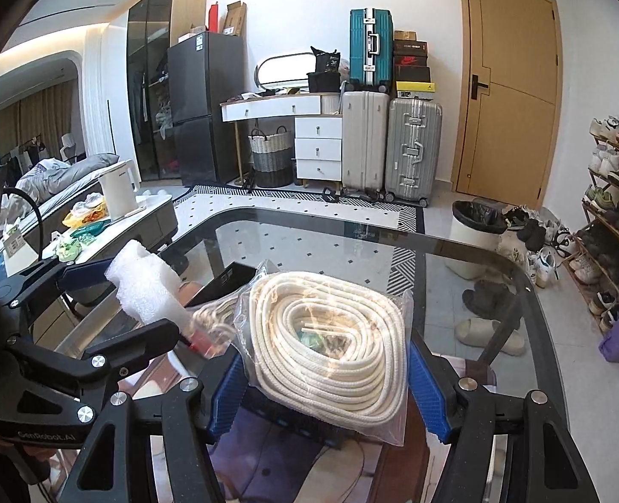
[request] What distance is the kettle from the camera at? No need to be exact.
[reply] roughly 3 feet
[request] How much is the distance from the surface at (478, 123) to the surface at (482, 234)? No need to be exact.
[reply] roughly 4 feet
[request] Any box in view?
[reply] yes
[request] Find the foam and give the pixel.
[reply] (146, 286)
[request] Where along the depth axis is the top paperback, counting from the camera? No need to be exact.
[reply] not visible
